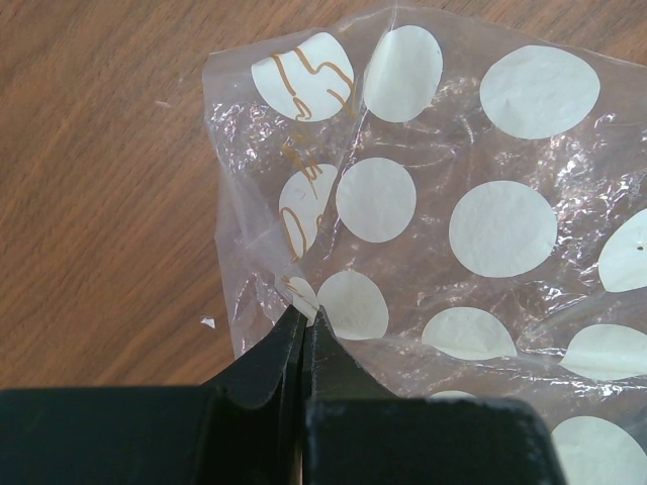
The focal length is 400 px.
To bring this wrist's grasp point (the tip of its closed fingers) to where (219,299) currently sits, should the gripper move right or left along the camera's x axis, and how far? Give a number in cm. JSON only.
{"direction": "left", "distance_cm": 4.8}

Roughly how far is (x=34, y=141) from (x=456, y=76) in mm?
178

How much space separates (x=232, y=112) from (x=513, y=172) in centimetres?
11.8

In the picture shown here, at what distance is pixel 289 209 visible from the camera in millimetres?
175

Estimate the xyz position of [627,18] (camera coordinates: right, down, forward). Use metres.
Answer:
(0.111, -0.085, 0.146)

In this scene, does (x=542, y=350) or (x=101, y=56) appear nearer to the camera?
(x=101, y=56)

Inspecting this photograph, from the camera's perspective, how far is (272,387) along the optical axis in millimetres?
74

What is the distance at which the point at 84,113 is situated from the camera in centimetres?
16.2

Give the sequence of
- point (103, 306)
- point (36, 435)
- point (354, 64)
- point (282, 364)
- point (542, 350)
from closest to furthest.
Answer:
1. point (36, 435)
2. point (282, 364)
3. point (354, 64)
4. point (542, 350)
5. point (103, 306)

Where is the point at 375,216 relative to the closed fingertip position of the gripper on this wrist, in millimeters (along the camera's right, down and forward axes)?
(28, -37, 25)

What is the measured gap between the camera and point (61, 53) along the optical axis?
153 millimetres

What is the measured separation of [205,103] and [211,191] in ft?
0.123

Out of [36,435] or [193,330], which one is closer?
[36,435]

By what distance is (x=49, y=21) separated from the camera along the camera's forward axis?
148mm

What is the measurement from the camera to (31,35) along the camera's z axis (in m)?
0.150

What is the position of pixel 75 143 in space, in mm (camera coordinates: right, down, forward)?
(-110, -44, 168)

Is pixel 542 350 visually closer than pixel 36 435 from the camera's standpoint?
No

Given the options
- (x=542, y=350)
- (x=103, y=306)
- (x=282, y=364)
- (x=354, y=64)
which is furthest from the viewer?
(x=103, y=306)

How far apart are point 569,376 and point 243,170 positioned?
0.177 meters

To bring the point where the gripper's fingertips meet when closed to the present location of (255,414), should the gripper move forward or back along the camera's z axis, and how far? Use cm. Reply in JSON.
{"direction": "back", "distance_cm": 10.5}

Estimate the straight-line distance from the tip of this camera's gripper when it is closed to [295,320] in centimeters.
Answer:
2.7

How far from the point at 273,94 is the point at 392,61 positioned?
0.048 m

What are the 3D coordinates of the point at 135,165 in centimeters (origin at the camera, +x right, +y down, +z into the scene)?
(-8.5, -3.5, 17.1)

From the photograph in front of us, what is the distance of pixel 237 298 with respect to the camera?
0.647 ft

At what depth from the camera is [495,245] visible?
0.170 m

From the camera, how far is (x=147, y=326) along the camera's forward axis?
0.209m

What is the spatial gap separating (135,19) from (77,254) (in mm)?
111
